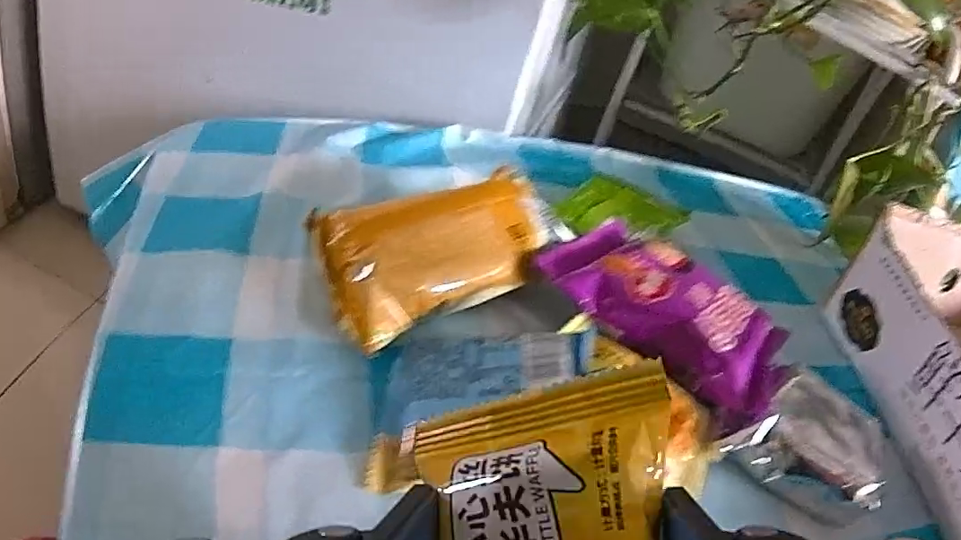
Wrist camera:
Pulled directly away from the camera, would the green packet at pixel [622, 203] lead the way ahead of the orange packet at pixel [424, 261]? yes
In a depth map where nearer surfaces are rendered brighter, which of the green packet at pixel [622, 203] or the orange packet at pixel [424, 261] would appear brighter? the orange packet
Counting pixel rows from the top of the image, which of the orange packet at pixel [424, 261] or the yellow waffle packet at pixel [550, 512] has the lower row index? the orange packet
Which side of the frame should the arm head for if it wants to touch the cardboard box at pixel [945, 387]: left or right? right
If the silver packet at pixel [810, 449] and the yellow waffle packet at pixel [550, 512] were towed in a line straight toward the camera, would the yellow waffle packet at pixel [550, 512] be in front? yes
